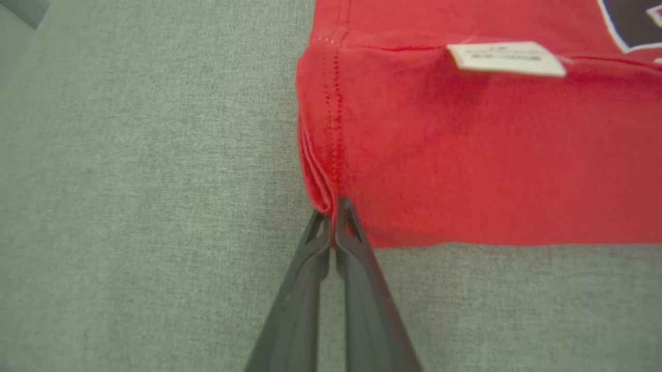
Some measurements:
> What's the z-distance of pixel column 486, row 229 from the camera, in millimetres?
Depth: 94 millimetres.
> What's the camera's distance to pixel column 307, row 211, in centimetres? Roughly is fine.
It's 10 centimetres away.
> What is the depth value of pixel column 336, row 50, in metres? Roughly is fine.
Its depth is about 0.11 metres.
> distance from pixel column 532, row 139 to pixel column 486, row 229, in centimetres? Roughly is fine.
Just about 4 centimetres.
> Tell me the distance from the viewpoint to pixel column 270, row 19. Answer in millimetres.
125 millimetres.
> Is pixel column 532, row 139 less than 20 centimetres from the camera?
yes
